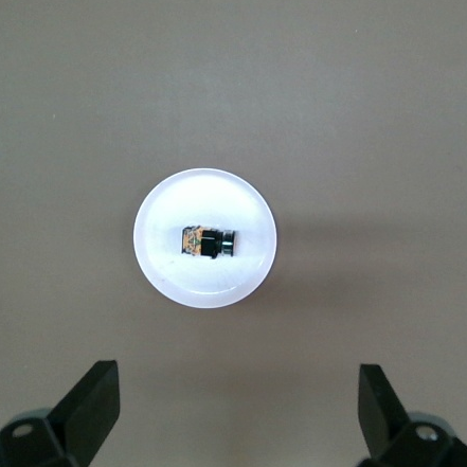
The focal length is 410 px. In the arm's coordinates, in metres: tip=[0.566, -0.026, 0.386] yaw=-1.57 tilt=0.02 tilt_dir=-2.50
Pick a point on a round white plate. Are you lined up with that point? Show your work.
Round white plate: pixel (209, 197)
Spot straight below the gripper: (254, 232)
Gap right in the picture ~ -0.058 m
Gap up in the picture ~ 0.047 m
Picture right, in the arm's axes = (cos(yaw), sin(yaw)) = (cos(-1.57), sin(-1.57)) = (0.001, -1.000)
Picture up, in the arm's axes = (-sin(yaw), cos(yaw)) = (1.000, 0.001)
Move = gap right * picture right + gap up * picture up = -0.058 * (0.001, -1.000) + 0.047 * (1.000, 0.001) = (0.047, 0.058) m
Target = tip + move = (0.566, -0.026) + (0.047, 0.058) = (0.613, 0.032) m
Length of the move = sqrt(0.047**2 + 0.058**2) = 0.075 m
Lined up (within 0.02 m)? 0.075 >= 0.02, so no
